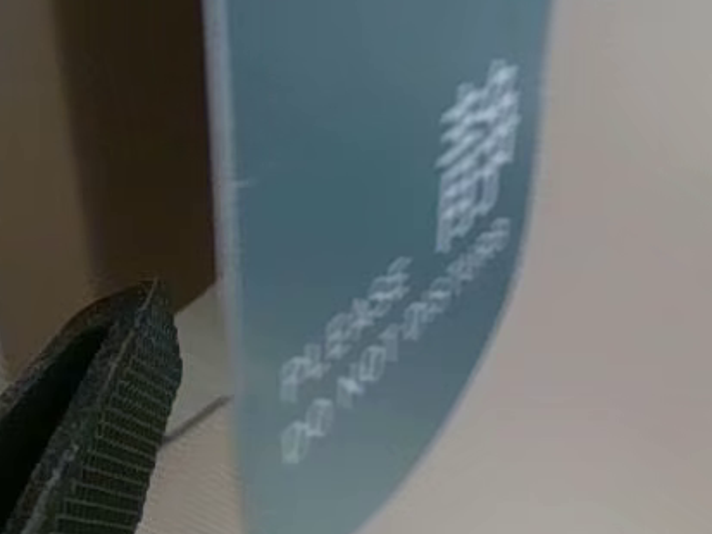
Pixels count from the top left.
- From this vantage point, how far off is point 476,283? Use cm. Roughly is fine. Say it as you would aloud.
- Twenty-one centimetres.
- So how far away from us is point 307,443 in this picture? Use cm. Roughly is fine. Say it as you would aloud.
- Eighteen centimetres.
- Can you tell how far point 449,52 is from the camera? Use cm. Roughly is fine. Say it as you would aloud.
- Eighteen centimetres.
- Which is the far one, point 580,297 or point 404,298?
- Point 580,297.
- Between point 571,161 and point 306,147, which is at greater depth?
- Point 571,161.
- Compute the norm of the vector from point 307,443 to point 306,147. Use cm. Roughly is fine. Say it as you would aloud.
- Five centimetres.
